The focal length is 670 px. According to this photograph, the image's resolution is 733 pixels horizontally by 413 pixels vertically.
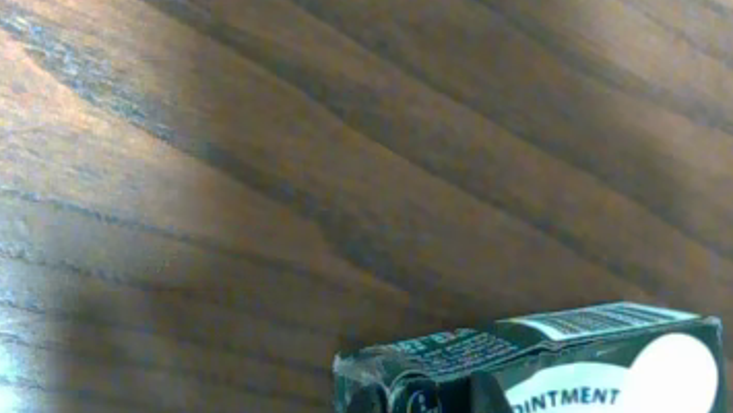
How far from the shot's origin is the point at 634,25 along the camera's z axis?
131mm

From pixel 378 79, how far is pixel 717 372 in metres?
0.076

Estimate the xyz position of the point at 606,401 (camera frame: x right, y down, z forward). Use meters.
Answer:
(0.038, 0.030, 0.103)

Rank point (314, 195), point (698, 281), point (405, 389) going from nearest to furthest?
point (405, 389) → point (314, 195) → point (698, 281)

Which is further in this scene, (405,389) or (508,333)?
(508,333)

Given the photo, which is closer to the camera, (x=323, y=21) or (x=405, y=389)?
(x=405, y=389)

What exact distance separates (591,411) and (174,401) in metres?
0.064

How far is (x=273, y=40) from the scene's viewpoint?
108mm

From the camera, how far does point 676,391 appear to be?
10.8cm

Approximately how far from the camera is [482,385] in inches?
3.41

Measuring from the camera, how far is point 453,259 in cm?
11.8

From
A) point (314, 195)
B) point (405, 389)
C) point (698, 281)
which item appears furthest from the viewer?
point (698, 281)

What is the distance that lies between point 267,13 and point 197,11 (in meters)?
0.011

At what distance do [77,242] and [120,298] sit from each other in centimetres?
1.0

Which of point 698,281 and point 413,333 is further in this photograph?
point 698,281

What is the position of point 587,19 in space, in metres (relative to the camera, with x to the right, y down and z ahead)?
(0.043, -0.036, 0.128)

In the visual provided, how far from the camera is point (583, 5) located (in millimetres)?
127

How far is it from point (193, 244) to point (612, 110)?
8.3 centimetres

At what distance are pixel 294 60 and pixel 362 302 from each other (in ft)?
0.135

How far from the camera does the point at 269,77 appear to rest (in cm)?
10.8

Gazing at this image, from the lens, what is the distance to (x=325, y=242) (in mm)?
110

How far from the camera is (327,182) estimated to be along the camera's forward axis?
11.1cm

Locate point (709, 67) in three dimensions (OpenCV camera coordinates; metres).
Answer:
(0.073, -0.030, 0.138)
